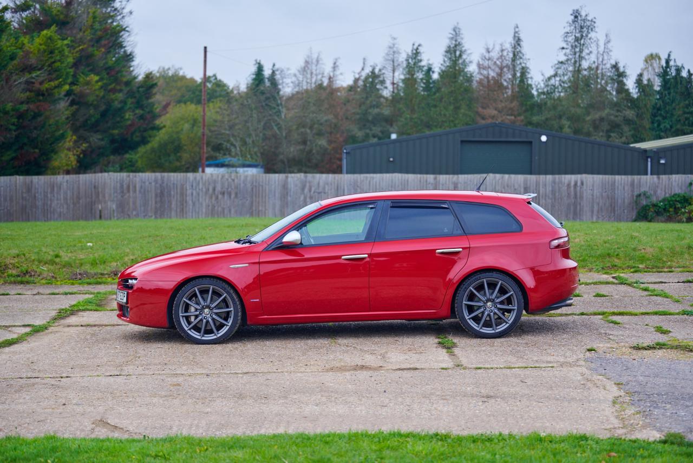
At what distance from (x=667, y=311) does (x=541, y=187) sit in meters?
20.0

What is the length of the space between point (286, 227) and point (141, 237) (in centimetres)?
947

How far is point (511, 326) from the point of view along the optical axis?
7.65 meters

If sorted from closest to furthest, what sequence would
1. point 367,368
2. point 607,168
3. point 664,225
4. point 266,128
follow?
point 367,368
point 664,225
point 607,168
point 266,128

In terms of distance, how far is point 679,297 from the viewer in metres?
10.0

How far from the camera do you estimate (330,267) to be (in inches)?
296

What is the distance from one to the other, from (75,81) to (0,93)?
36.0 ft

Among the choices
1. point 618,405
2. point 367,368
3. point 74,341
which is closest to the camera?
point 618,405

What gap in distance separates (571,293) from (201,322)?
12.9 feet

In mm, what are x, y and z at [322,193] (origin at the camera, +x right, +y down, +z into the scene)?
(-945, -1496, 28688)

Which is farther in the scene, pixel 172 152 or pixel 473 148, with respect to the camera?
pixel 172 152

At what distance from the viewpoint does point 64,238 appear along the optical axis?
1628 centimetres

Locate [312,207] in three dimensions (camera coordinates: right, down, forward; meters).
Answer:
(-0.37, -0.26, 7.96)

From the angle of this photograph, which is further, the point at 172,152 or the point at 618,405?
the point at 172,152

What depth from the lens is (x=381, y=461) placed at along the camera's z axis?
3930 mm

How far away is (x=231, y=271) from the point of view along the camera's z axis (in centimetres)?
751

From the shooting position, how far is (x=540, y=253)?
7668 mm

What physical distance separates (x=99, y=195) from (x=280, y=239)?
23.3 metres

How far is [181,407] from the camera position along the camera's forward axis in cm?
531

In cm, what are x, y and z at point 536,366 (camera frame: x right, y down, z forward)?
(166, 118, 639)

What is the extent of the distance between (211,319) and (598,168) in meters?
29.8

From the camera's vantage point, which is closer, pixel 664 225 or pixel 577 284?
pixel 577 284

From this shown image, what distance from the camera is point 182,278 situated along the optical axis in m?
7.52
